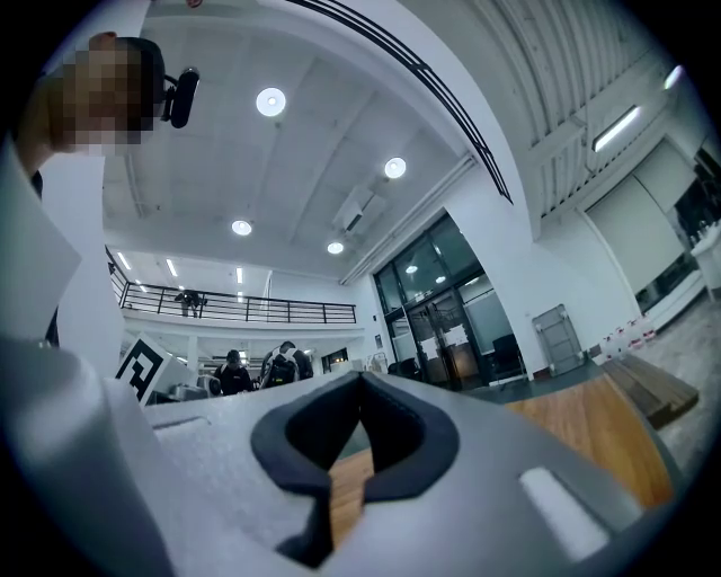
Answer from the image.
[request] Can you tell how far pixel (x=353, y=153) is from the camera? Measure in m.
[reply] around 3.88 meters
[request] Can you tell how far pixel (x=470, y=234) is from the camera? Measure in m.
[reply] around 3.49 meters
[request] Can you tell how far pixel (x=345, y=222) is from the camera? Measure in m.
[reply] around 4.58 meters
[request] Can you tell how far pixel (x=503, y=311) is from the camera? Measure in m.
[reply] around 3.06 meters
